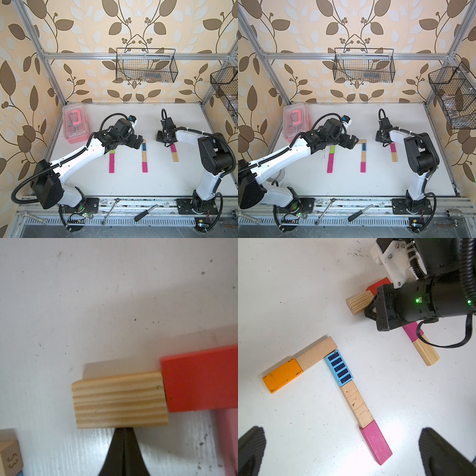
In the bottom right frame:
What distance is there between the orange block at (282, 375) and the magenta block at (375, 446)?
18.9 cm

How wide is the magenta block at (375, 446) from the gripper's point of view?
3.0 cm

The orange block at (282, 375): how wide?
2.9 cm

